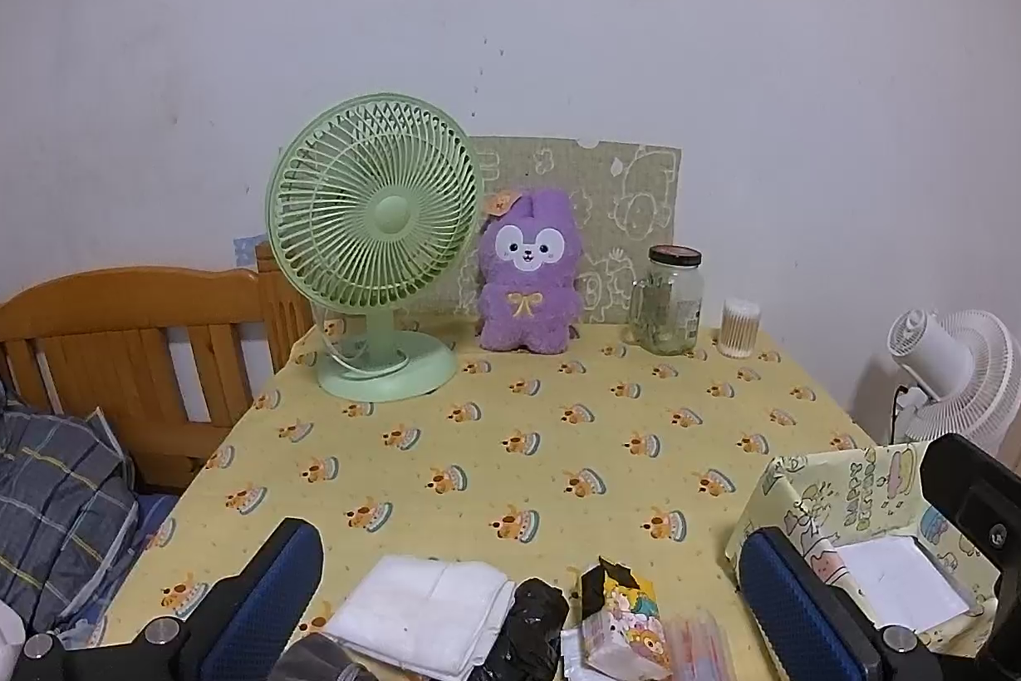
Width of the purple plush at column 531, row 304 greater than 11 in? No
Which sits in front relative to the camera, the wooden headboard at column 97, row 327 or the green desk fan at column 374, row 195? The green desk fan
